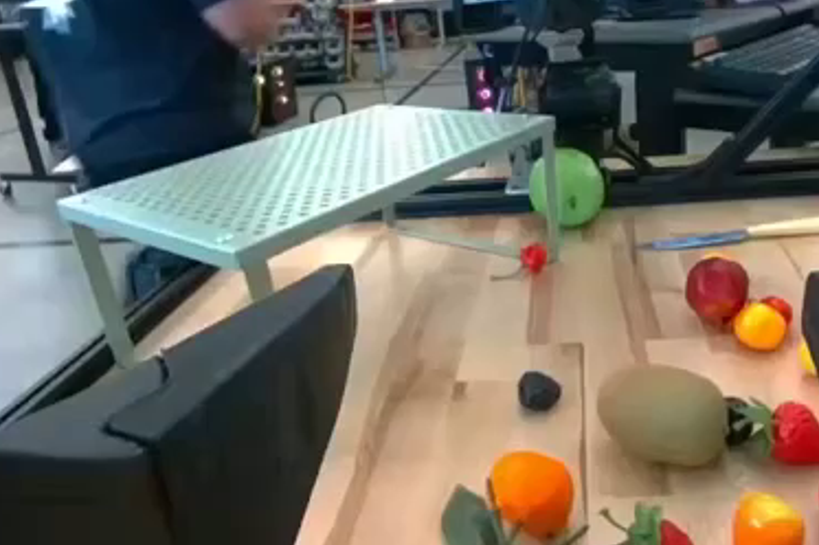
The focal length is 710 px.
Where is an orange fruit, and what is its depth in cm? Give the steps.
Location: (534, 486)
Opposite edges: (492, 494), (571, 494)
Size in the image = 571 - 492 = 79 px
Physical size ≈ 3.9 cm
Distance = focal length · physical size / size in the image = 710 · 3.9 / 79 = 35.1 cm
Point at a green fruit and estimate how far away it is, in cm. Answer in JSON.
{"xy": [578, 170], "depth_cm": 69.9}
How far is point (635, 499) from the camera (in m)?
0.366
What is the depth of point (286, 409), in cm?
8.3
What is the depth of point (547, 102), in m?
0.706
